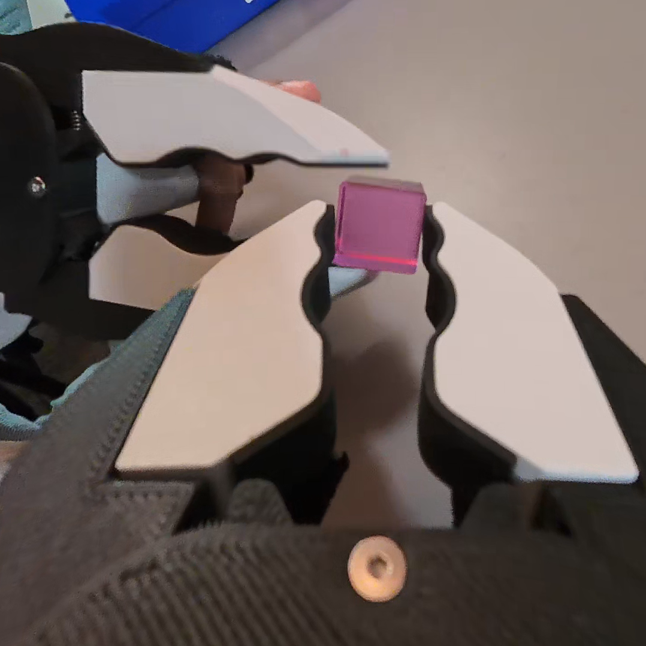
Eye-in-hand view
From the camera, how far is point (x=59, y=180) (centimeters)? 15.4
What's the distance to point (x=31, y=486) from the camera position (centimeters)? 7.1
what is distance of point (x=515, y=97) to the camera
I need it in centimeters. 23.7
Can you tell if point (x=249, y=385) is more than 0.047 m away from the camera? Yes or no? yes
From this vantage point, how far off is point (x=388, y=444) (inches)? 7.6
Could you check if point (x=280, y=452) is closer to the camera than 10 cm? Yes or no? yes
